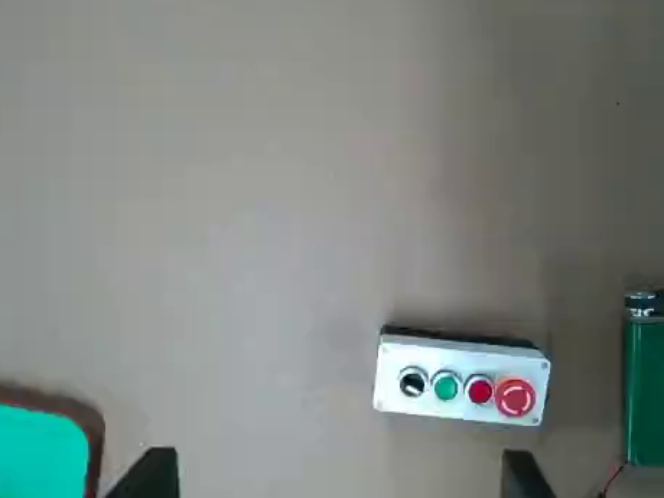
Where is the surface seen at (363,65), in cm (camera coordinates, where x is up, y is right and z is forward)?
(18.6, 3.3, 57.8)

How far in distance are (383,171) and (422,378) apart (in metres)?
0.217

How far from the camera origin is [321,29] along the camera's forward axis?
1.895 ft

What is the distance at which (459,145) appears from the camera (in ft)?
1.899

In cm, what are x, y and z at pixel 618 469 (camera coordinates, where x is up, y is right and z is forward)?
(-25.3, 32.9, 60.5)

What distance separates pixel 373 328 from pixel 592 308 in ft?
0.787

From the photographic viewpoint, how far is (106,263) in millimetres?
628

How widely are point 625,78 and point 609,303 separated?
235 millimetres

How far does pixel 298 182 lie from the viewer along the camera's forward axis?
23.56 inches

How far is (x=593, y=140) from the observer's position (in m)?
0.566

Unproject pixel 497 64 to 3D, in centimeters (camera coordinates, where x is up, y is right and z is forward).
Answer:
(18.7, 16.8, 56.6)

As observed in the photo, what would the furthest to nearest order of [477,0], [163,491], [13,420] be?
1. [13,420]
2. [477,0]
3. [163,491]

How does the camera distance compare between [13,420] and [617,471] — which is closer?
[617,471]

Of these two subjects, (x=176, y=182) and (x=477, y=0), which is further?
(x=176, y=182)

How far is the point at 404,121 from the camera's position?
581mm

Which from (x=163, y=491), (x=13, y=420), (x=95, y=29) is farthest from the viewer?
(x=13, y=420)

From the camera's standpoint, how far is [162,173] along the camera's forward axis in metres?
0.610

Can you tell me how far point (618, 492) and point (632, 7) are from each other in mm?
528

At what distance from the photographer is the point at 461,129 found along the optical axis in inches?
22.70

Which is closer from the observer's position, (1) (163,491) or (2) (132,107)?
(1) (163,491)

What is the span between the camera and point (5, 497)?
0.662m

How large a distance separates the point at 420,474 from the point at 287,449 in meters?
0.155

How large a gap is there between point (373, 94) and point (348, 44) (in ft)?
0.182
